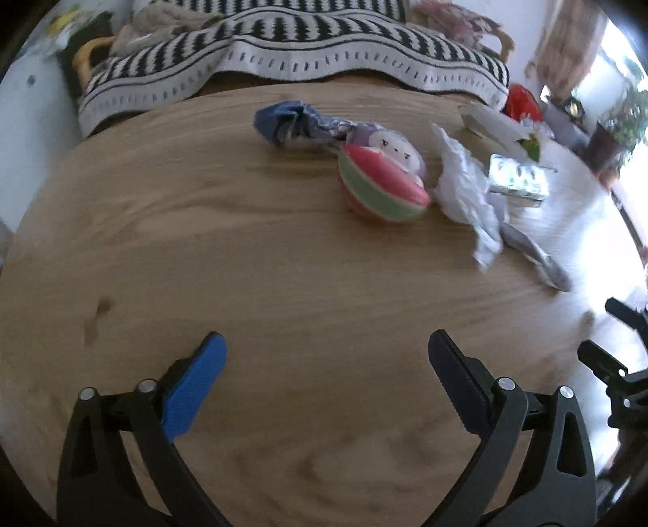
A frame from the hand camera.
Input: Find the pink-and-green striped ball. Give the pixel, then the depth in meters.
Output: (381, 191), 0.126 meters
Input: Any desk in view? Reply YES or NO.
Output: YES
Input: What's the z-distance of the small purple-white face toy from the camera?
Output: 0.138 meters
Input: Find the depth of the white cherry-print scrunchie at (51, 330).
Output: not visible
